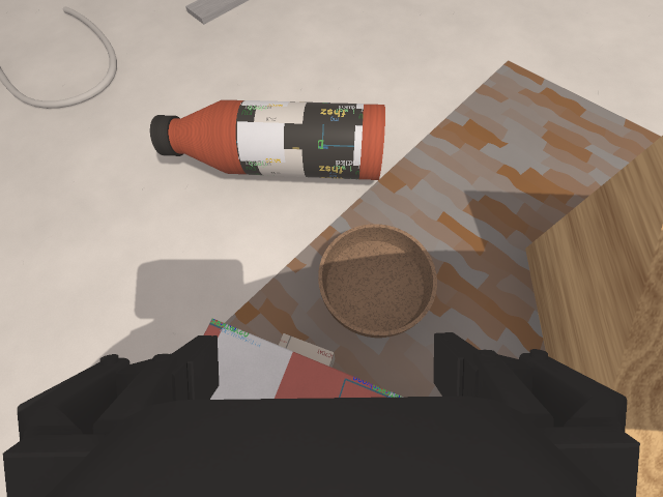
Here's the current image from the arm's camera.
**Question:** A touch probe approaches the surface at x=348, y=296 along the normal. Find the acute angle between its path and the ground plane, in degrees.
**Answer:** 90 degrees

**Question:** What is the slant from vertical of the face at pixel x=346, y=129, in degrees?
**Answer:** 64 degrees

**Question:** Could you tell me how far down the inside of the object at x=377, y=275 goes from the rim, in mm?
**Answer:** 17 millimetres

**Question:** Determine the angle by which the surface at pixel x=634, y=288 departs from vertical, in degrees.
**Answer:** 0 degrees

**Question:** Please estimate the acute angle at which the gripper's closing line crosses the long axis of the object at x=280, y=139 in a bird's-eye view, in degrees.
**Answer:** 5 degrees

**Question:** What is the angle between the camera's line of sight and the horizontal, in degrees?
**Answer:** 65 degrees

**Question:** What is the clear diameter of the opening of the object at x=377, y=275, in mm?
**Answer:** 70 millimetres

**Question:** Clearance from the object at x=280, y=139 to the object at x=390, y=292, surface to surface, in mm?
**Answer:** 39 millimetres

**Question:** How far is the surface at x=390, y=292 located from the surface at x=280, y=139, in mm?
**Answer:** 129 millimetres

